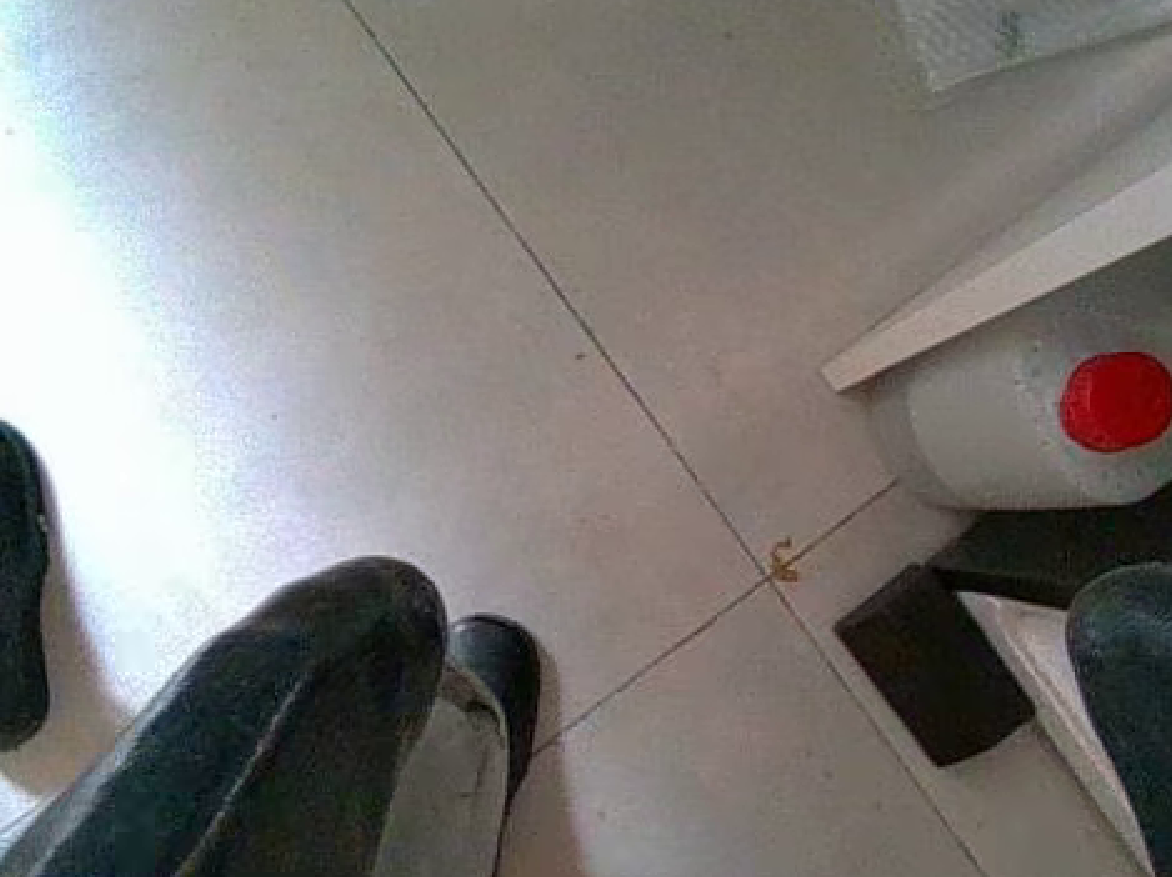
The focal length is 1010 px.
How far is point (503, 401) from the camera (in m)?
0.653
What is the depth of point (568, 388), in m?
0.658
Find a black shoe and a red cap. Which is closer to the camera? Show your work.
Black shoe: pixel (488, 648), depth: about 62.8 cm
Red cap: pixel (1115, 406), depth: about 46.6 cm
Compare the depths: 46.6 < 62.8
Answer: red cap
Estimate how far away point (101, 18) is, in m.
0.622
